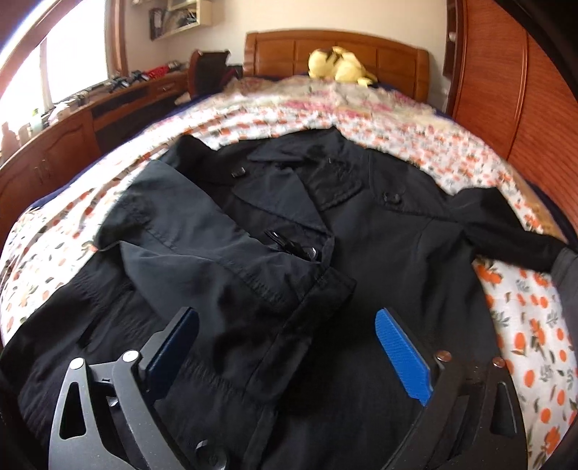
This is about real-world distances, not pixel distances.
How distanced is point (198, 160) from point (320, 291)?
1.026ft

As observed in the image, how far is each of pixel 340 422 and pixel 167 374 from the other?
0.110 meters

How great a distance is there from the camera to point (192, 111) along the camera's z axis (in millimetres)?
803

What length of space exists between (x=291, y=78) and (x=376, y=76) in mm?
632

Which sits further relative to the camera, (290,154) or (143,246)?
(290,154)

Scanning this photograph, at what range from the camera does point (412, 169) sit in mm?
334

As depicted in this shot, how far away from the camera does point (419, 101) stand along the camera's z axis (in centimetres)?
118.4

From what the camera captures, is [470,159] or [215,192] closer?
[215,192]

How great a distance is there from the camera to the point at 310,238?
239 mm

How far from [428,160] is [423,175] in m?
0.161

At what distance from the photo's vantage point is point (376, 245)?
0.744 ft

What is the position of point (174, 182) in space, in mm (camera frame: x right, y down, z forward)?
(-148, -84, 258)

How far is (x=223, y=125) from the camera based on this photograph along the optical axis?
1.843ft

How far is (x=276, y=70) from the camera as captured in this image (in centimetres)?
129.9

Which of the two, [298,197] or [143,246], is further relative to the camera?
[298,197]

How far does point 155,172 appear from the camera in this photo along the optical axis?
26.4 cm

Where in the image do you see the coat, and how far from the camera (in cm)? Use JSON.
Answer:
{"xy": [325, 231], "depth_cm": 24.1}

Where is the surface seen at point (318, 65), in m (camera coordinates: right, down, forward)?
(0.195, -1.168, 1.082)
